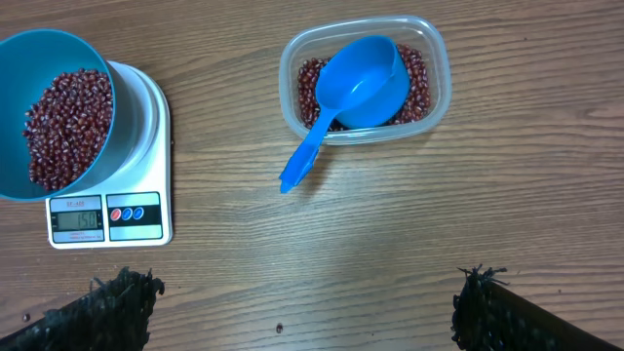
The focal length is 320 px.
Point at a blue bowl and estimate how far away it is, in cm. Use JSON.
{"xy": [54, 111], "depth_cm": 34.9}
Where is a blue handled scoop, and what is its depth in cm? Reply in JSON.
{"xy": [361, 79], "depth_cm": 34.6}
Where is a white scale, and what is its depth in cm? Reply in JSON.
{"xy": [146, 116], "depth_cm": 35.5}
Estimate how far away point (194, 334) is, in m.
0.363
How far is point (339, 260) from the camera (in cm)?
35.3
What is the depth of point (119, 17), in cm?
41.8
